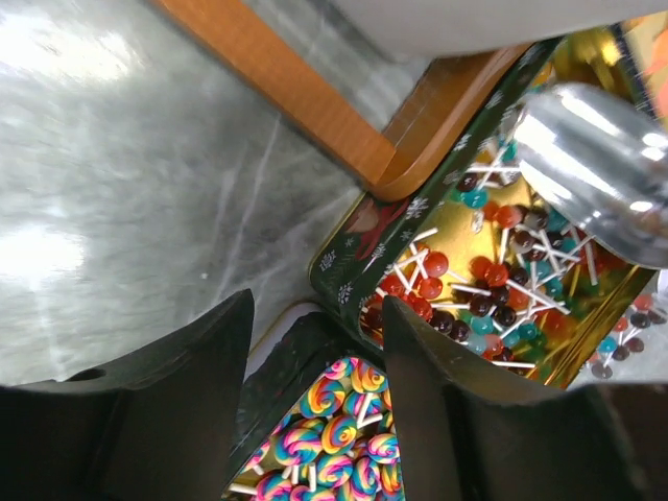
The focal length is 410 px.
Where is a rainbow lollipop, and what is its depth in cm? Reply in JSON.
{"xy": [324, 399], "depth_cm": 23.1}
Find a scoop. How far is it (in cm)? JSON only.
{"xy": [592, 156], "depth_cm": 19.6}
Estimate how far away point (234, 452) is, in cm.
17.4
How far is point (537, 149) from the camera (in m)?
0.210
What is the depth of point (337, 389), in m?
0.233
